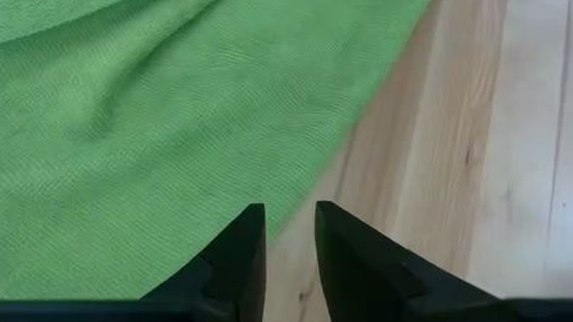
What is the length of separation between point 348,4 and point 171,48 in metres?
0.11

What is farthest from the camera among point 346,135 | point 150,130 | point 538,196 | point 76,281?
point 538,196

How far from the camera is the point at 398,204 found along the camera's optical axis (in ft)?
0.70

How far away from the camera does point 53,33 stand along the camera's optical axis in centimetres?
18.3

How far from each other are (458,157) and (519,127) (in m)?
0.05

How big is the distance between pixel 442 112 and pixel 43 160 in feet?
0.68

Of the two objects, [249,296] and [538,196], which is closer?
[249,296]

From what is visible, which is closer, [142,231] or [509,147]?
[142,231]

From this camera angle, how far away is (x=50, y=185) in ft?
0.55

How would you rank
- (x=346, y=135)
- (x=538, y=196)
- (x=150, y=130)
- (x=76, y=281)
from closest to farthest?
(x=76, y=281) → (x=150, y=130) → (x=346, y=135) → (x=538, y=196)

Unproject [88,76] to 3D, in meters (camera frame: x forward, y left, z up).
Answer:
(0.183, 0.095, 0.040)

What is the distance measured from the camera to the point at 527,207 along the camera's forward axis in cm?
23.5

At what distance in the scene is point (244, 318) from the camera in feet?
0.20

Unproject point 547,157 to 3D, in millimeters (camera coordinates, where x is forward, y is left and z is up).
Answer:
(248, -151, 2)

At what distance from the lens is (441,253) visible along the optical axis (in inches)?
8.39

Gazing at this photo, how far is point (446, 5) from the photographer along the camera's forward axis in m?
0.26

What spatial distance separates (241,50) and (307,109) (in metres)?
0.05

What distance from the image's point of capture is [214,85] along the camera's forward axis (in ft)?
0.66

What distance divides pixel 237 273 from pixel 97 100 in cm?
14.9

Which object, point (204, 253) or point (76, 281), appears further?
point (76, 281)

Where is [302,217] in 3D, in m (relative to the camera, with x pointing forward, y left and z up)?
(0.197, -0.007, -0.027)

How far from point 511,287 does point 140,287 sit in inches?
7.29

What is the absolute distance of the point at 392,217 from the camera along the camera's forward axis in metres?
0.21
